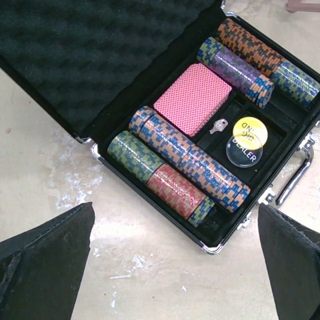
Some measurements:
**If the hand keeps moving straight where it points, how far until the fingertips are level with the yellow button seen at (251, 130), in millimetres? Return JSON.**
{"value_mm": 226}

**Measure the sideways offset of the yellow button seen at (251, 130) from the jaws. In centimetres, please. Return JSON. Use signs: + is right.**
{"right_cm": 9.5}

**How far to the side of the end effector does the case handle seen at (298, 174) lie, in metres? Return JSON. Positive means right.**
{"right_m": 0.158}

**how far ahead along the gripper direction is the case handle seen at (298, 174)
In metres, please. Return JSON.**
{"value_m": 0.172}

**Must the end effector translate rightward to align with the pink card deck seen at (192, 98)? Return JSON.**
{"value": true}

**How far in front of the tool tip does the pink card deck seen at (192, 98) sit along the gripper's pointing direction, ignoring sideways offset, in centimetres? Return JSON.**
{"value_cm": 25.2}

